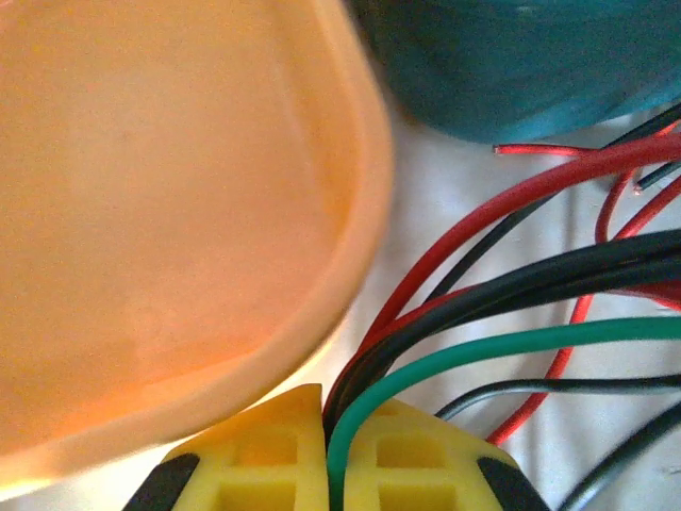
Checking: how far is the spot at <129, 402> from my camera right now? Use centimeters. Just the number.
12.8

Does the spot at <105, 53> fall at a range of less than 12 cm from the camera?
No

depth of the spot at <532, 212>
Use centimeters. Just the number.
13.6

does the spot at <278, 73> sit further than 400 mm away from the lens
No

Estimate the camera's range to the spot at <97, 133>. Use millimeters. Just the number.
170

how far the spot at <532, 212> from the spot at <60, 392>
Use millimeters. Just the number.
163

